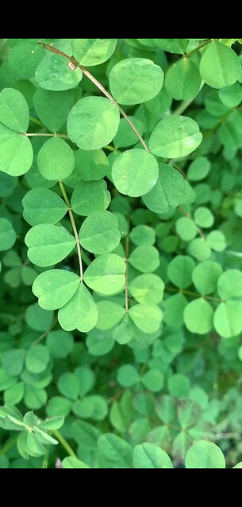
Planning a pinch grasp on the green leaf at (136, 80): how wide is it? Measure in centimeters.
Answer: 1.3
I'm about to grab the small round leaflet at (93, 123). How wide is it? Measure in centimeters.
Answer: 1.5
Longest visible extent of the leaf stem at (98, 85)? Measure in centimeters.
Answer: 4.4
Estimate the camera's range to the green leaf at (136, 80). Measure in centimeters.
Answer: 20.3
